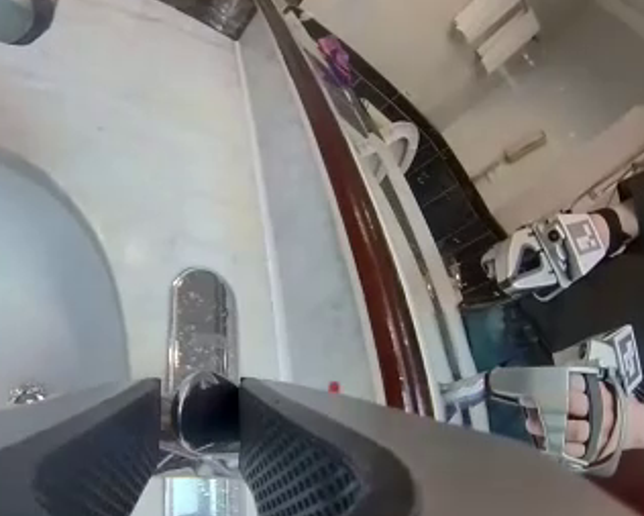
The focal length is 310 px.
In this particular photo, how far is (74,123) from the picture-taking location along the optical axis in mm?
220

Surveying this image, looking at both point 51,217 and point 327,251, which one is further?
point 327,251

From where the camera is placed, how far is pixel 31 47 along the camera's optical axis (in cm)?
20.1

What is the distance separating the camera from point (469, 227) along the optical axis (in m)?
1.677

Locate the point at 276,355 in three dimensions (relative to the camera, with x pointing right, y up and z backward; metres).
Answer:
(-0.040, -0.095, -0.296)

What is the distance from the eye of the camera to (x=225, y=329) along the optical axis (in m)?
0.260

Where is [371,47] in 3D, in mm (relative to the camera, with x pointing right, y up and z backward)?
(281, 908, -1260)

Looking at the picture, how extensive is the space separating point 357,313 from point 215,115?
33.9cm

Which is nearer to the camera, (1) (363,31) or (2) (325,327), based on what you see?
(2) (325,327)

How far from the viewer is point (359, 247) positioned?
0.273 meters

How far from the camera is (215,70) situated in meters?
0.474

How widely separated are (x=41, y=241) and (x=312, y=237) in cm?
24.8

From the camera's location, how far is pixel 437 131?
5.704 feet

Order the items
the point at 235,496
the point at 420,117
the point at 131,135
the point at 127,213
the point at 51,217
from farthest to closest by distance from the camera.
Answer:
the point at 420,117 → the point at 131,135 → the point at 127,213 → the point at 235,496 → the point at 51,217

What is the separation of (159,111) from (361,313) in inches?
12.89

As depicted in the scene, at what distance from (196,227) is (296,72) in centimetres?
28.2

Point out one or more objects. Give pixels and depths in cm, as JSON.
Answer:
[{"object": "lever handle", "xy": [202, 415], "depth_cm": 10.0}]

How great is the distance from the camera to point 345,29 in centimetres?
116.4
